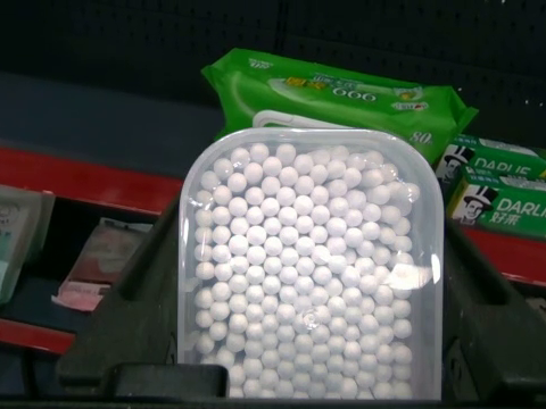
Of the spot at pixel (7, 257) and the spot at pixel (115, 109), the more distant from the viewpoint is the spot at pixel (7, 257).
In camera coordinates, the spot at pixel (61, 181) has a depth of 37.4cm.
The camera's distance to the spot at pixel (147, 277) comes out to 9.1cm.
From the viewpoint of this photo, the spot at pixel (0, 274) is 67.3cm away.
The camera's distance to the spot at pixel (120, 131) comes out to 40.9cm.
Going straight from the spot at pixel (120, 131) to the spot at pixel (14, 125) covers 10.9cm.
